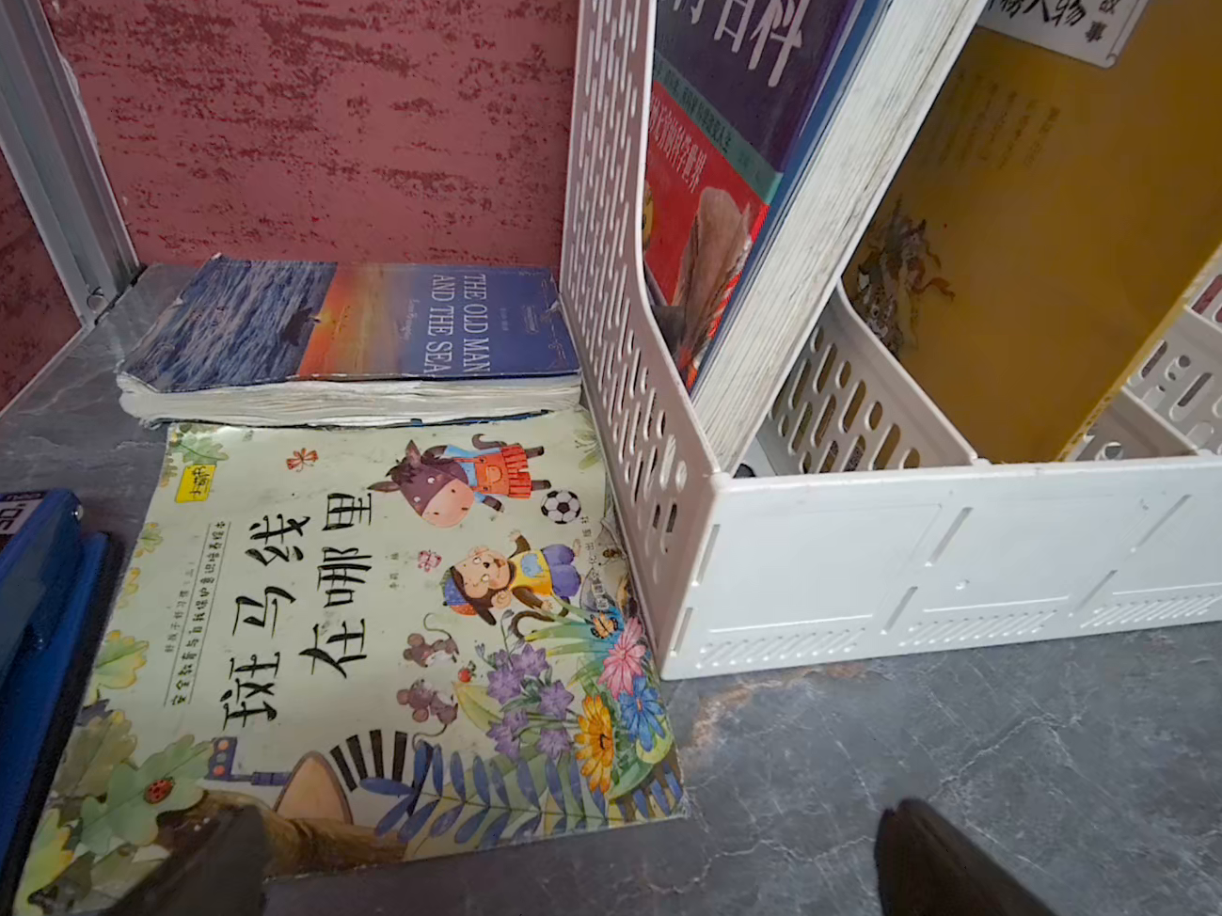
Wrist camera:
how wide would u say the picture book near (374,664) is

18.4cm

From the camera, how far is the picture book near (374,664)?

21.7cm

